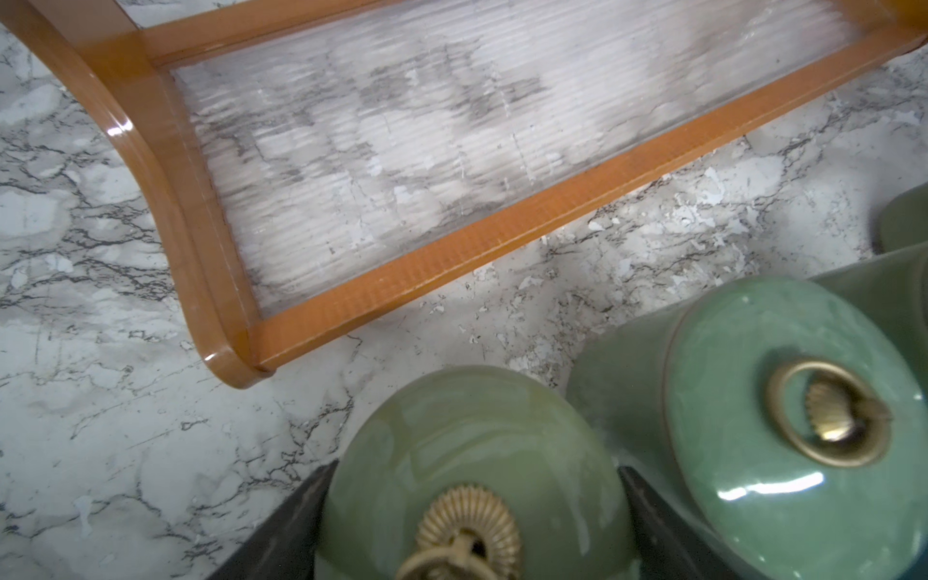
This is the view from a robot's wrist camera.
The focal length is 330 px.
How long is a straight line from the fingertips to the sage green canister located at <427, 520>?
Roughly 0.031 metres
